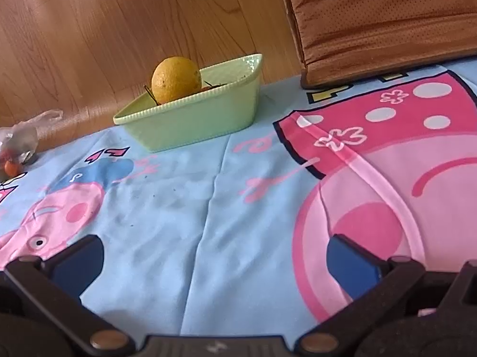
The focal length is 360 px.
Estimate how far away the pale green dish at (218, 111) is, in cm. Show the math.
Real size ≈ 15.3 cm
Edges: (125, 129), (258, 87)
Size in the image = √((258 - 125)² + (129 - 87)²) = 139 px
Distance = focal length × real size / size in the image = 360 × 15.3 / 139 = 39.6 cm
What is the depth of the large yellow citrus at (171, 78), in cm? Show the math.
Real size ≈ 6.1 cm
Edges: (151, 85), (199, 70)
Size in the image = √((199 - 151)² + (85 - 70)²) = 50 px
Distance = focal length × real size / size in the image = 360 × 6.1 / 50 = 43.9 cm
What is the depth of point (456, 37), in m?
0.396
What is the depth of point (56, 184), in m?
0.435
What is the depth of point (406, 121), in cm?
26.3
